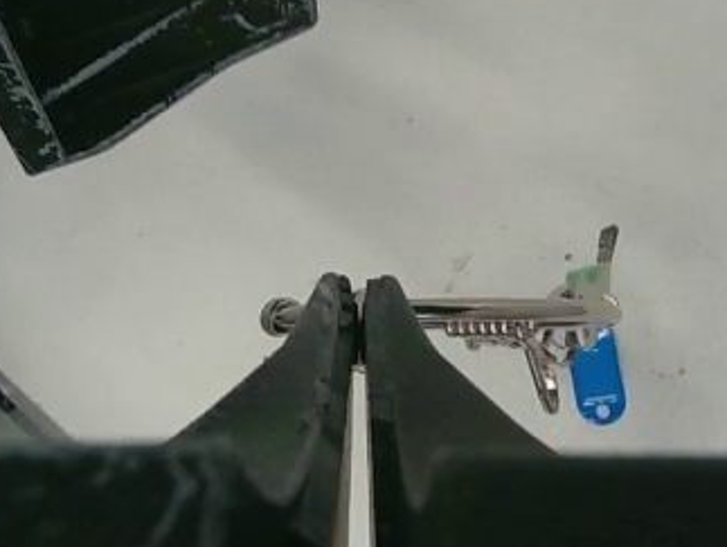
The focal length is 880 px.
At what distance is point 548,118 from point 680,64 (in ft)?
0.224

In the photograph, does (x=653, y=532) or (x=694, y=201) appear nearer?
(x=653, y=532)

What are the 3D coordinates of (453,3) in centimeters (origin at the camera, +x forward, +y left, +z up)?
(46.2, -4.9, 14.6)

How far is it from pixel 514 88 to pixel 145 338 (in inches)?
9.77

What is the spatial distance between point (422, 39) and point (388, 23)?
2.3 cm

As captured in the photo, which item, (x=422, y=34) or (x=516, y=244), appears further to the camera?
(x=422, y=34)

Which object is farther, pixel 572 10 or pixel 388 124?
pixel 388 124

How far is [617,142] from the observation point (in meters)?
0.421

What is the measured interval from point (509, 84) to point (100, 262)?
0.856ft

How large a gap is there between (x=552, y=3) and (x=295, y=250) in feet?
0.617

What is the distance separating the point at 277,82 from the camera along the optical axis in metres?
0.495

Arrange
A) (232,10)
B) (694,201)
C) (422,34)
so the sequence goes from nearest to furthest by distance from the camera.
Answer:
(232,10) < (694,201) < (422,34)

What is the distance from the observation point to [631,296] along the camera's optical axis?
0.410m

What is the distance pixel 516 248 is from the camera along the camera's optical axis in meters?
0.432

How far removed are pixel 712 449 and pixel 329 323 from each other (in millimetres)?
321

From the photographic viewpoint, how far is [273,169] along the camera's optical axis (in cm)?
48.8

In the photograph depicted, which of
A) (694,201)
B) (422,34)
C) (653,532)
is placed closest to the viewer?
(653,532)

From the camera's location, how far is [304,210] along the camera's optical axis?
1.566 feet

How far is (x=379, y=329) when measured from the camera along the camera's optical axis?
116 mm

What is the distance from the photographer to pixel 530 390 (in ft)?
1.385

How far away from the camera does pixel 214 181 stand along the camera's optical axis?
501 mm

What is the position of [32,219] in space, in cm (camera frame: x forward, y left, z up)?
(54.7, 20.7, 3.4)

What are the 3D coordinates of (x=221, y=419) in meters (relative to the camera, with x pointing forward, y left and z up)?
(0.087, 0.014, -0.014)
